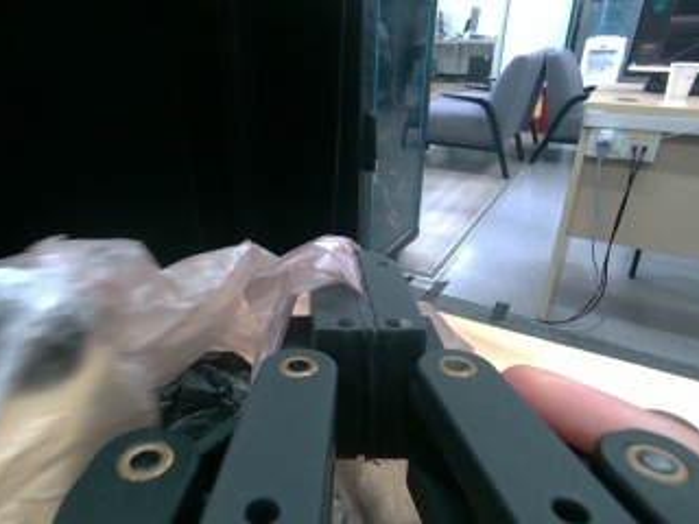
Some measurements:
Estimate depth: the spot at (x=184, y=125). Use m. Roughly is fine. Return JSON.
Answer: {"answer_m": 1.3}
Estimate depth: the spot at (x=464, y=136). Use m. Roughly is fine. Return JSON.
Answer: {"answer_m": 3.1}
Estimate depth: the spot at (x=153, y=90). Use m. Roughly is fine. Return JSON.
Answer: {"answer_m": 1.2}
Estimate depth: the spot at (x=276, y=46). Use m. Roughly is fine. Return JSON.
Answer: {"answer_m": 1.3}
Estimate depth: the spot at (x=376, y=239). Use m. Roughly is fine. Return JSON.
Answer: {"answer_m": 1.8}
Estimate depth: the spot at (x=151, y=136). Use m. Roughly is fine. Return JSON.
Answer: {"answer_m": 1.2}
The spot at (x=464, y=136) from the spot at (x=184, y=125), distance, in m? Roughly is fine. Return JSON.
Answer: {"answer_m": 2.2}
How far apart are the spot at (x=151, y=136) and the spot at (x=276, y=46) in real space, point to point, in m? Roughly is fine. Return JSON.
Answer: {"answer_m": 0.4}
